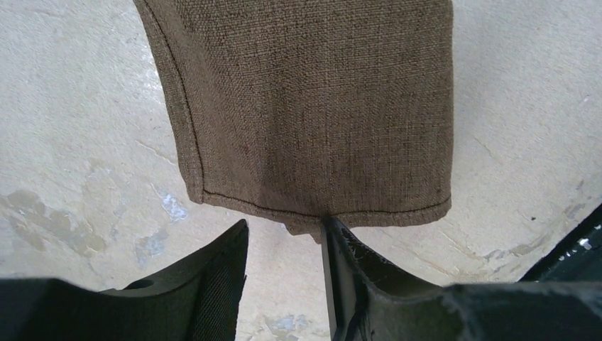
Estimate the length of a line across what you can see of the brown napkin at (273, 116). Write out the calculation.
Physical size ≈ 13.1 cm
Endpoints: (170, 116), (452, 116)
Size in pixels = 452 − 170 = 282 px
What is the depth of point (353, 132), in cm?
13.2
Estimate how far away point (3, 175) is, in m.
0.164
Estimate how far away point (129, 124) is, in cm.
15.1
